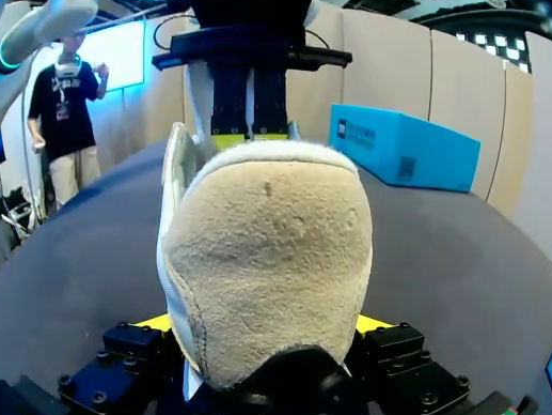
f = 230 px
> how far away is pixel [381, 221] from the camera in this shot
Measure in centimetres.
26.6 centimetres
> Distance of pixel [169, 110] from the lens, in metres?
1.711 metres
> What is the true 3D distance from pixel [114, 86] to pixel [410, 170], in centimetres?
215.0 centimetres
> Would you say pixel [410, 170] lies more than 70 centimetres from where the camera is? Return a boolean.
False
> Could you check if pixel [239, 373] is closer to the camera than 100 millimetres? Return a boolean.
True
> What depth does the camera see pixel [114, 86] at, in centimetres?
136.2 centimetres
